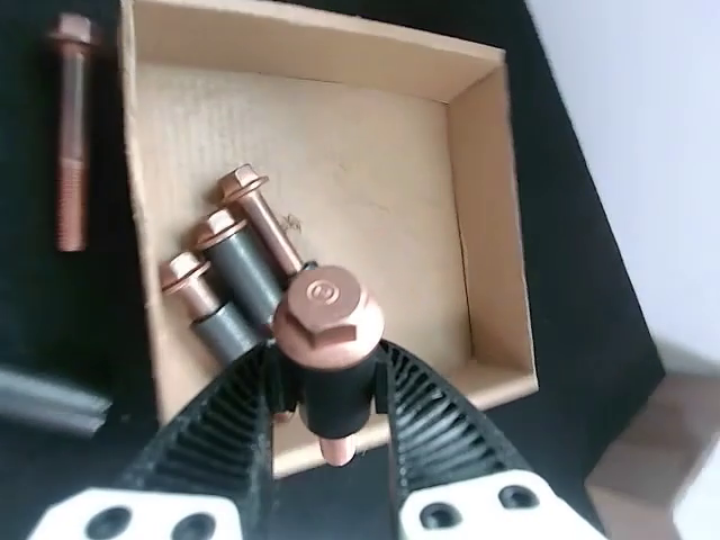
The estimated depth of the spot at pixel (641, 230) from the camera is 36.2 cm.
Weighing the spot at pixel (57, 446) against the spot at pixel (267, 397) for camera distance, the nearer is the spot at pixel (267, 397).
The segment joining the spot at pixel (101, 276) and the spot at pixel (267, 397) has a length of 12.7 cm.
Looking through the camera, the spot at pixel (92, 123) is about 20.6 cm away.
